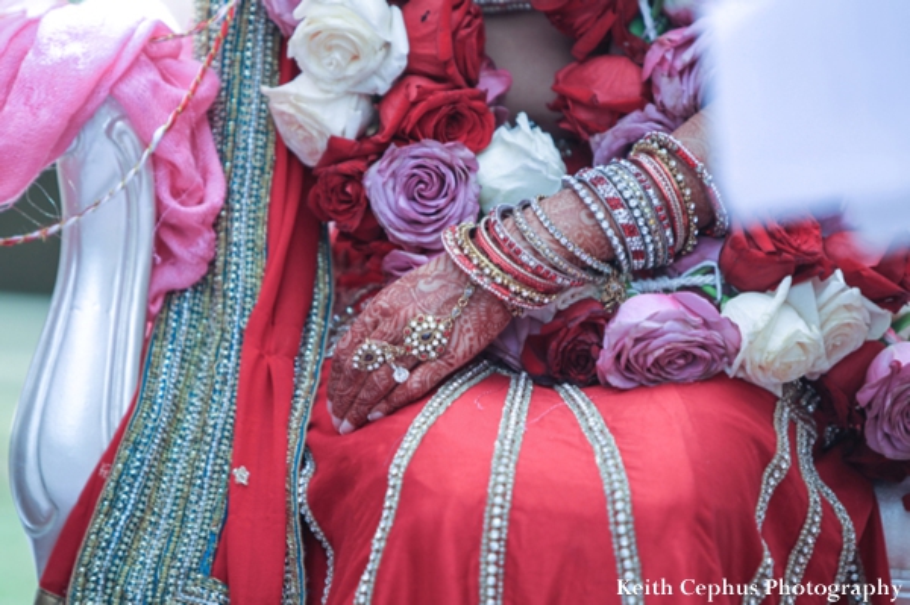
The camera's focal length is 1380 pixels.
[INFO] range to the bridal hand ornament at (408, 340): 80.3 cm
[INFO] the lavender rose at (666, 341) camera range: 76.8 cm
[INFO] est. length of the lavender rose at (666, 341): 7.8 cm
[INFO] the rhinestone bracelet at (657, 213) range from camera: 80.4 cm
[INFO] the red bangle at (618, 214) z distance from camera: 80.0 cm
